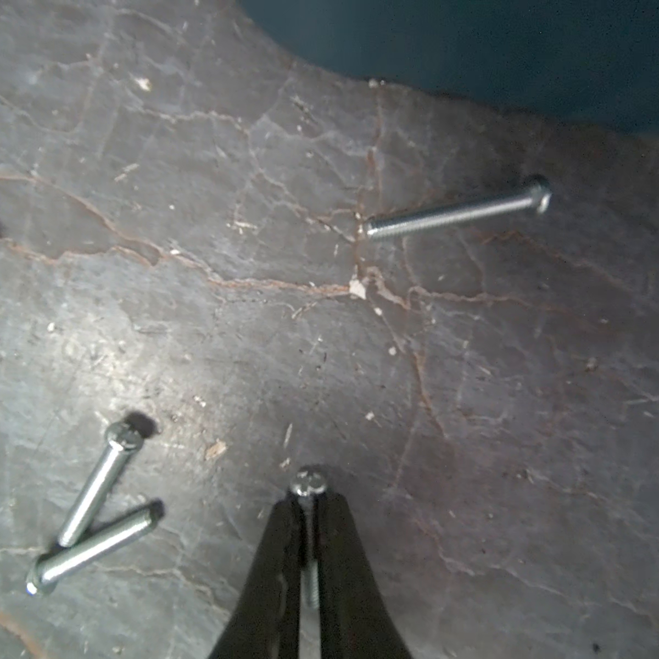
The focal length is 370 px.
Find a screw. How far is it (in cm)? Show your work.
Pixel: (534, 195)
Endpoints: (368, 238), (551, 191)
Size in pixels = √((551 - 368)² + (238 - 191)²) = 189 px
Physical size ≈ 4.4 cm
Distance from the camera = focal length · physical size / size in pixels = 370 · 4.4 / 189 = 8.6 cm
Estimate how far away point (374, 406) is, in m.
0.100
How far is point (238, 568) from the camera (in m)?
0.103
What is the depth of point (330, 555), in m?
0.072
